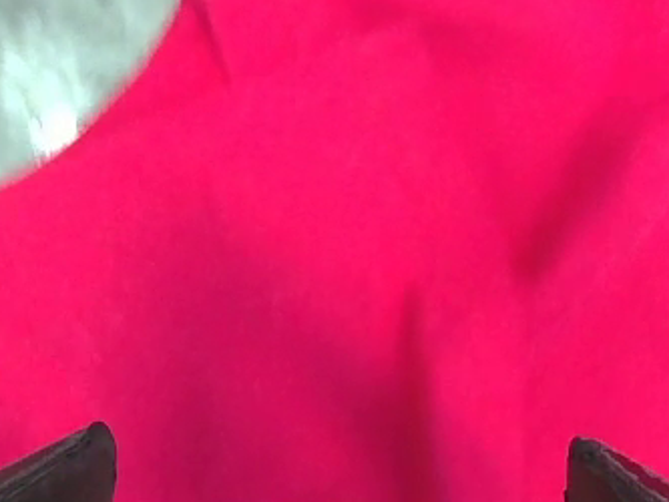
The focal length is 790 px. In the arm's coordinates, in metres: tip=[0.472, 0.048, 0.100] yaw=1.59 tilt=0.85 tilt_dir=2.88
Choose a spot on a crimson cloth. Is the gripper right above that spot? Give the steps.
Crimson cloth: pixel (633, 163)
Spot straight below the gripper: (263, 396)
Error right in the image ≈ 0.114 m
Error up in the image ≈ 0.073 m
Image right, in the arm's axes = (cos(yaw), sin(yaw)) = (cos(1.59), sin(1.59)) = (-0.019, 1.000)
Image up, in the arm's axes = (-sin(yaw), cos(yaw)) = (-1.000, -0.019)
Move = error right * image right + error up * image up = 0.114 * (-0.019, 1.000) + 0.073 * (-1.000, -0.019) = (-0.075, 0.113) m
Goal = tip + move = (0.472, 0.048) + (-0.075, 0.113) = (0.397, 0.161) m
Distance to move = sqrt((-0.075)^2 + 0.113^2) = 0.136 m
Lined up (within 0.02 m)? 0.136 >= 0.02, so no
